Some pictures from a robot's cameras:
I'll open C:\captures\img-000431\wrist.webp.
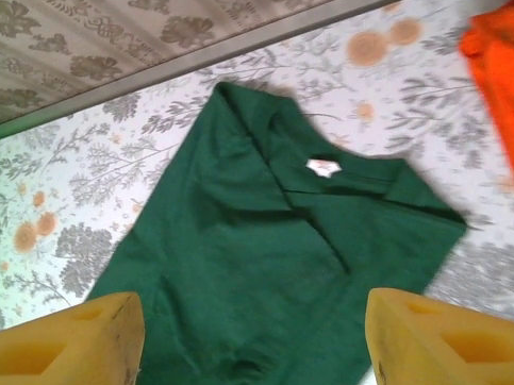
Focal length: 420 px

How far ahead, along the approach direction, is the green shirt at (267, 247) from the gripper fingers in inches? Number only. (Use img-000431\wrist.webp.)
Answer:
10.7
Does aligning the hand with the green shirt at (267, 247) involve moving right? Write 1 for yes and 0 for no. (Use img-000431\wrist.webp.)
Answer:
1
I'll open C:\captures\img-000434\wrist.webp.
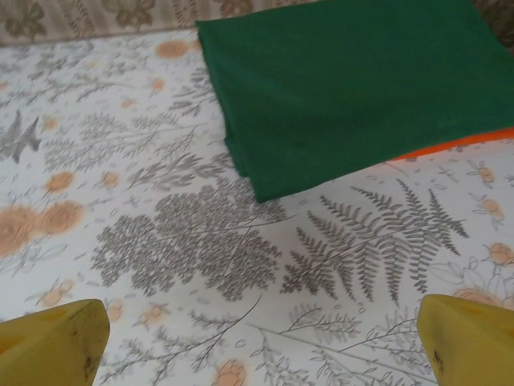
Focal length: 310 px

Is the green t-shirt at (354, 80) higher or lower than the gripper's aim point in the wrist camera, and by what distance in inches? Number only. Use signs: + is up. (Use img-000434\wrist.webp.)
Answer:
1.7
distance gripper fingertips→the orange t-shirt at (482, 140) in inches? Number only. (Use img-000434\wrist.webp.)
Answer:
12.2
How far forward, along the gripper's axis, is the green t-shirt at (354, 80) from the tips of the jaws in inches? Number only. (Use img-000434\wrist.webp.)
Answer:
9.3
